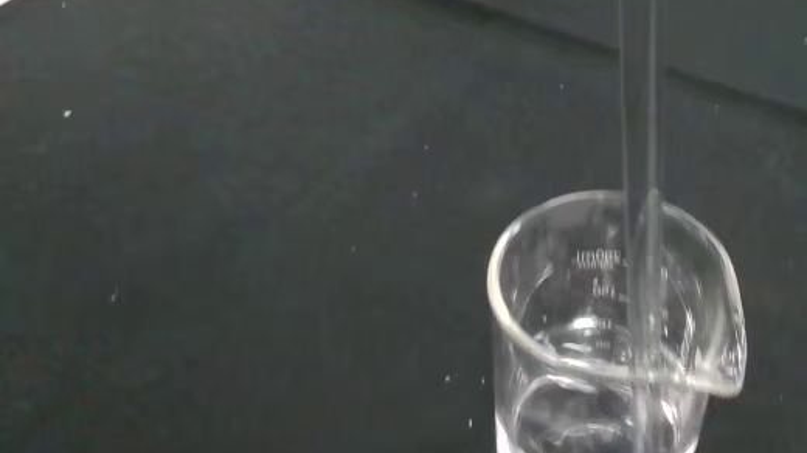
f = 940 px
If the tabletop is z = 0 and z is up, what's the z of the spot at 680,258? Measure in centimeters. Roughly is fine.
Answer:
8 cm
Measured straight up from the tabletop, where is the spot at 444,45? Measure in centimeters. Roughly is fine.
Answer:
0 cm
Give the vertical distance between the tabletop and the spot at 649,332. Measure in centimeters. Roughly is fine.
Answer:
5 cm
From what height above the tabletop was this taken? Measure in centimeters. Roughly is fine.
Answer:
29 cm
